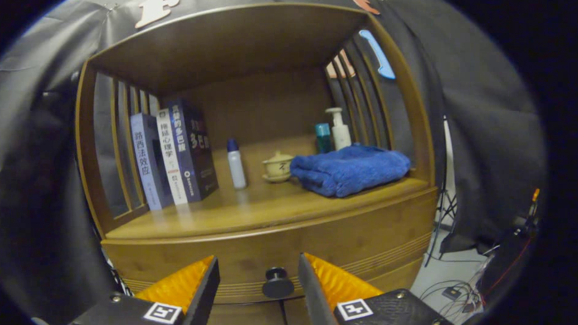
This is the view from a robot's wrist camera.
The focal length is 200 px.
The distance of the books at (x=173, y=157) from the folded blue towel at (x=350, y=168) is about 35.8 centimetres.
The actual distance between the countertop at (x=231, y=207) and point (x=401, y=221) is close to 27.5 centimetres.
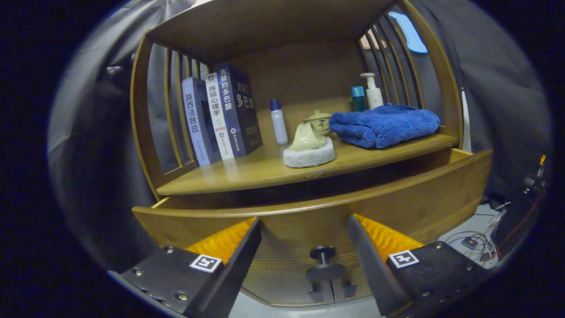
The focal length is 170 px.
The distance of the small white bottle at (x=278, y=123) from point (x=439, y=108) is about 73.0 centimetres.
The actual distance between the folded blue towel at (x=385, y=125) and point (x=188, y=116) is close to 41.2 centimetres.
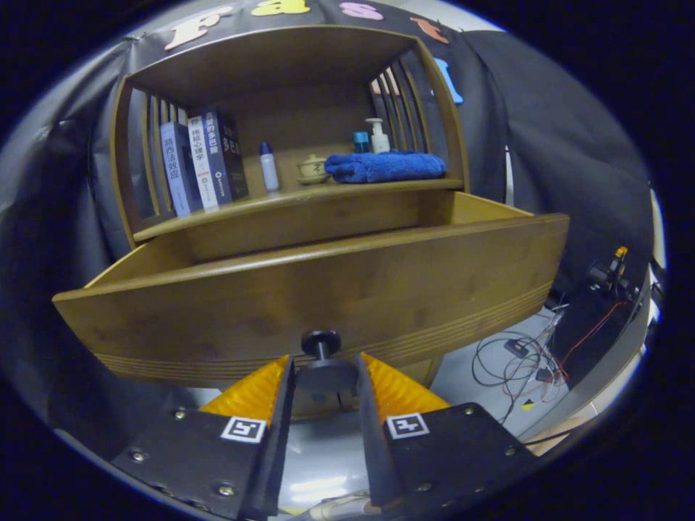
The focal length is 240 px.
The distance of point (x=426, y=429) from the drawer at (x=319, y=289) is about 10.3 centimetres.
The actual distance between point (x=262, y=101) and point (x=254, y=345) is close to 68.7 centimetres.
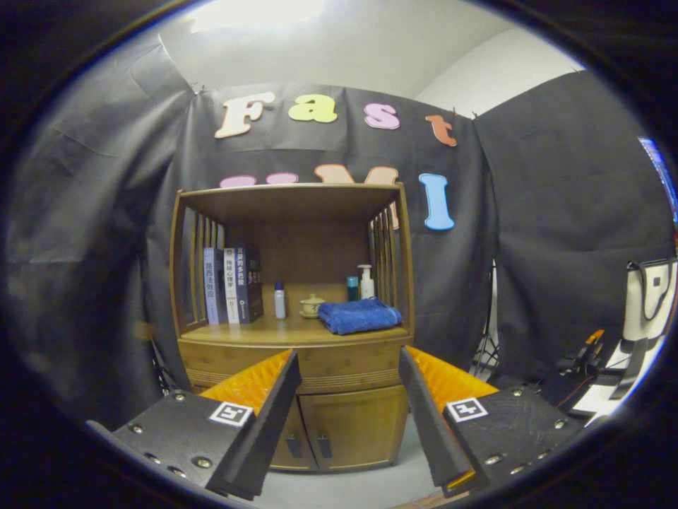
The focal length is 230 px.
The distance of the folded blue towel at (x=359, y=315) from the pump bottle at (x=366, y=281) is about 24.6 centimetres.
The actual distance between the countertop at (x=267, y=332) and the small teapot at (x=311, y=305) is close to 18.9 centimetres.
